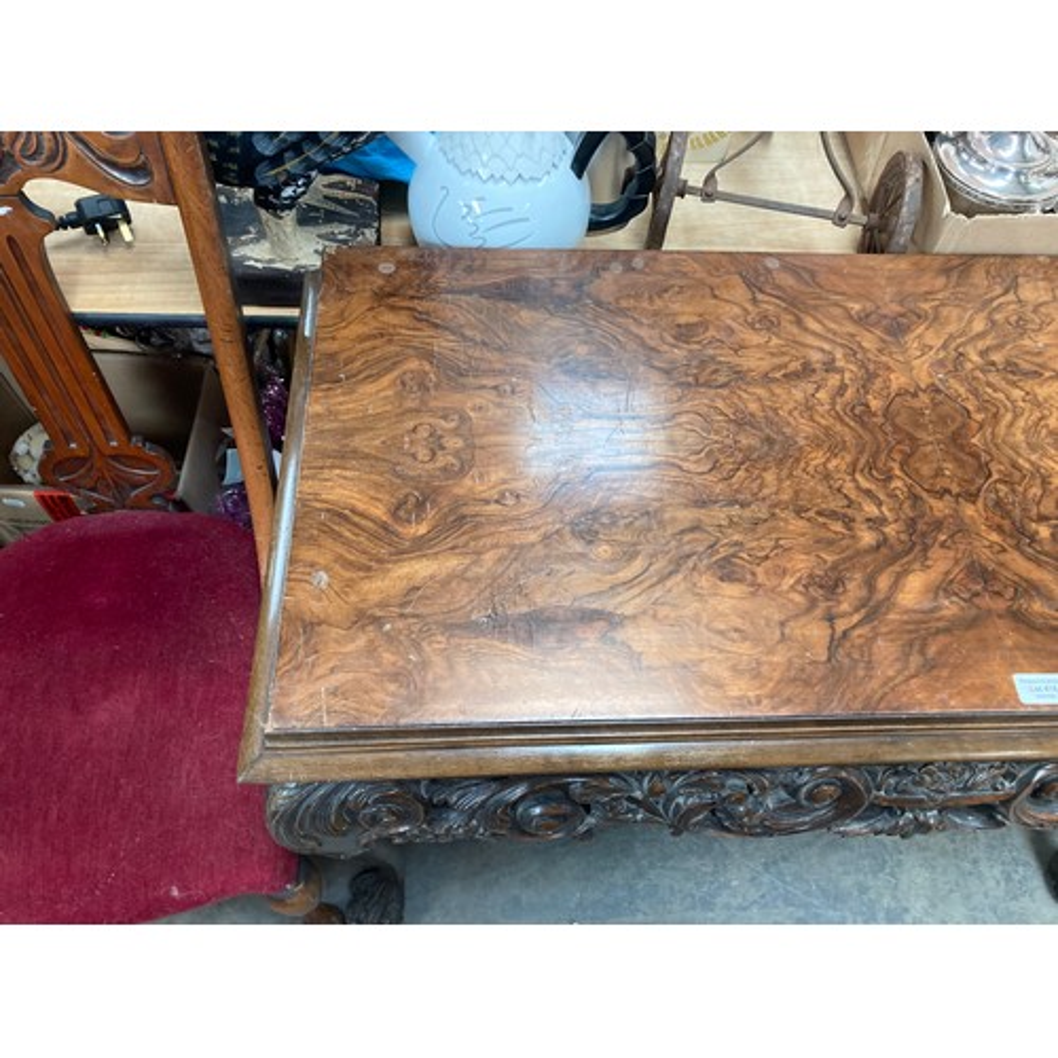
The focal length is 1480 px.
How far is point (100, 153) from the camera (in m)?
0.980
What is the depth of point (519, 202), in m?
1.132
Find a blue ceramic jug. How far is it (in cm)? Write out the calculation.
Position in the image: (517, 187)
Edges: (409, 189), (652, 185)
Apparent size = √((652 - 409)² + (189 - 185)²) = 243 px
Real size ≈ 18.7 cm
Distance from the camera = focal length · real size / apparent size = 1480 · 18.7 / 243 = 113.9 cm
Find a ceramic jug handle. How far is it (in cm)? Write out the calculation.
Position in the image: (631, 185)
Edges: (616, 227), (625, 134)
Apparent size = √((625 - 616)² + (227 - 134)²) = 93 px
Real size ≈ 7.6 cm
Distance from the camera = focal length · real size / apparent size = 1480 · 7.6 / 93 = 120.9 cm
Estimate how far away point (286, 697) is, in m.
0.943
